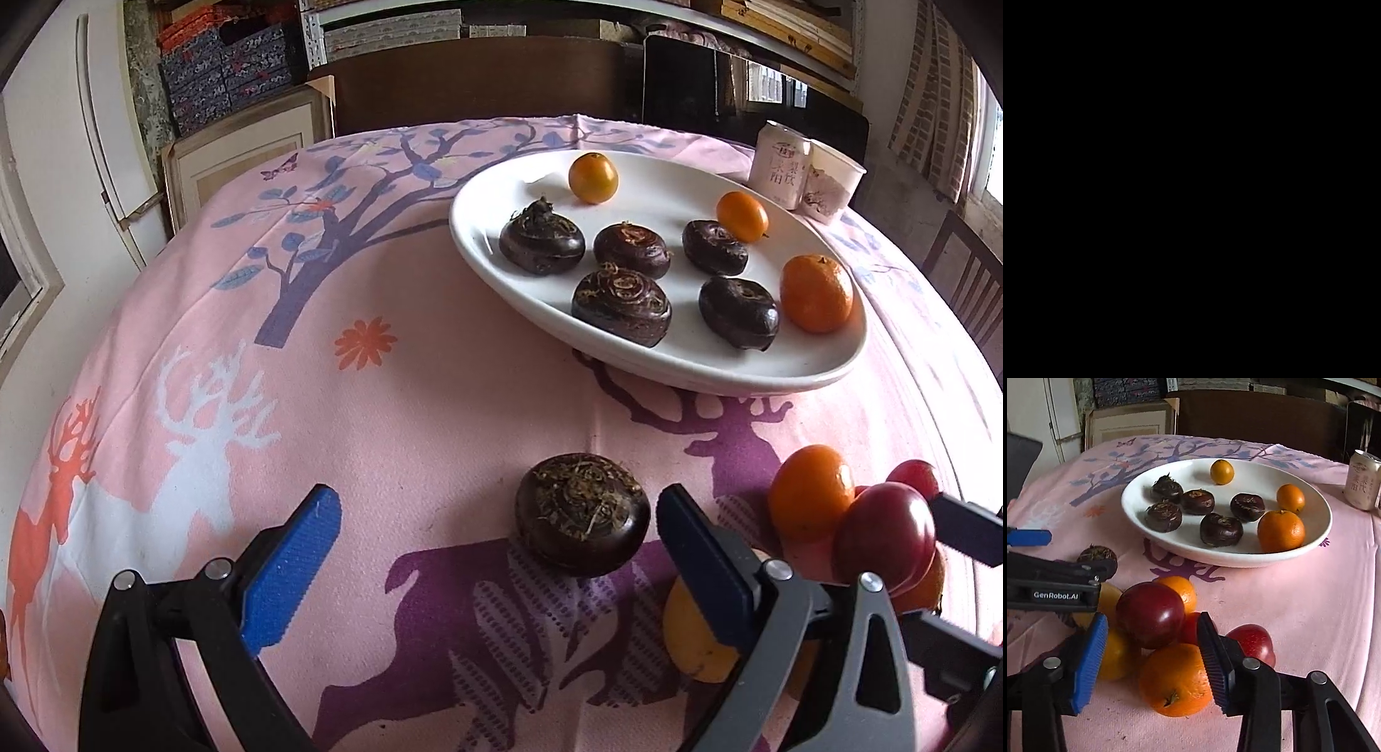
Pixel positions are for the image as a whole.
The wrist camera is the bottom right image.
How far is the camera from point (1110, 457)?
0.497 m

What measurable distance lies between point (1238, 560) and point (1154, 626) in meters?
0.087

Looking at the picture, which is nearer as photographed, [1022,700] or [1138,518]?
[1022,700]

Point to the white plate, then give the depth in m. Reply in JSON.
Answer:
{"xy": [1318, 536], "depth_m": 0.205}

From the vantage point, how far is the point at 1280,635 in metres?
0.170

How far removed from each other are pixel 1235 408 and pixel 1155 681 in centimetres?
121.4

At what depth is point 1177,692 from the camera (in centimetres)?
10.6

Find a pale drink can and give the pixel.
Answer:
(1363,485)

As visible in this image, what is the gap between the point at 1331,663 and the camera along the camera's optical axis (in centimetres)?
14.7

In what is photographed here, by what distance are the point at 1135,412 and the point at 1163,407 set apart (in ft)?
0.607

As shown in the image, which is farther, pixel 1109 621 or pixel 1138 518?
pixel 1138 518

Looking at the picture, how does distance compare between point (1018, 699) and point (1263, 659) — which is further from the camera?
point (1263, 659)

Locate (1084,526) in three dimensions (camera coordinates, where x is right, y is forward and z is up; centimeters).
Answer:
(-14.2, 28.2, 5.1)

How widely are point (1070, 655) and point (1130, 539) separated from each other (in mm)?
194

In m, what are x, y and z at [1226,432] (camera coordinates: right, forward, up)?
(0.188, 1.057, 0.661)

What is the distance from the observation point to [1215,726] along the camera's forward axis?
12.0cm

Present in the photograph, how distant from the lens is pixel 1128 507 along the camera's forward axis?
0.250 m

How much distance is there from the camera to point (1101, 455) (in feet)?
1.693

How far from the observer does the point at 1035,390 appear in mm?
846

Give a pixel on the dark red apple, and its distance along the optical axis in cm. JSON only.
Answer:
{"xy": [1150, 614], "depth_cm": 12.4}
